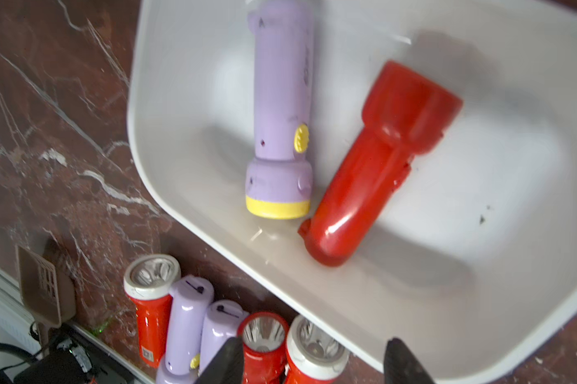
Suppose a lens blur is added that grows stronger with distance from the camera. Which of the lilac flashlight near (280,24) or the outermost red flashlight near (264,327) would be less blurred?
(a) the outermost red flashlight
(b) the lilac flashlight
b
Does the outermost red flashlight near (264,327) fail to be nearer the lens than the lilac flashlight near (280,24)?
(a) no
(b) yes
b
